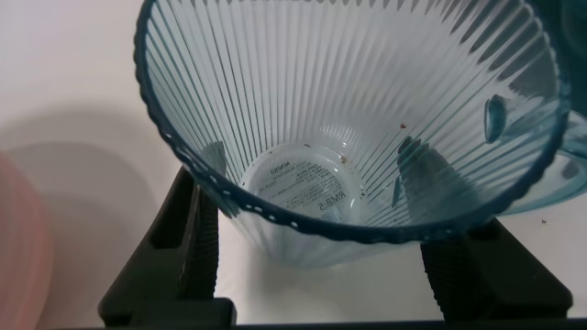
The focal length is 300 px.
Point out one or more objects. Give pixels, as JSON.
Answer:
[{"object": "cup", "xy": [348, 119]}]

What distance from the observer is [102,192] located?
178mm

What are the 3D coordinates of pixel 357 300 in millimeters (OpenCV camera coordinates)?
(35, 68, 147)

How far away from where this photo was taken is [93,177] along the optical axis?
184 millimetres

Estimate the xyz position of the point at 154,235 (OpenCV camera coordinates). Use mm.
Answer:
(-35, 19, 78)

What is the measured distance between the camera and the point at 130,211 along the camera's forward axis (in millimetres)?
172

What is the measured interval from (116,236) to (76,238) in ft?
0.072

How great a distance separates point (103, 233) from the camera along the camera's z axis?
0.166 meters

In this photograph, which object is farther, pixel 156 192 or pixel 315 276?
pixel 156 192

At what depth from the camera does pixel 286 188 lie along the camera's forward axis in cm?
16.2

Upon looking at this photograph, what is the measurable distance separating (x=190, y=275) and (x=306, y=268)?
0.301ft

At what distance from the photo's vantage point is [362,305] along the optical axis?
14.6 cm

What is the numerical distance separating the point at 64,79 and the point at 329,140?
0.210 m

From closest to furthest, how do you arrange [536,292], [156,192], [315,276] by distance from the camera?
[536,292]
[315,276]
[156,192]

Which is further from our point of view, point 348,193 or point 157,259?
point 348,193

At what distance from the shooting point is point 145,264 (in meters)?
0.070

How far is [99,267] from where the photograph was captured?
6.21 inches

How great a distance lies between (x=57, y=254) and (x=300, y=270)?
0.436ft
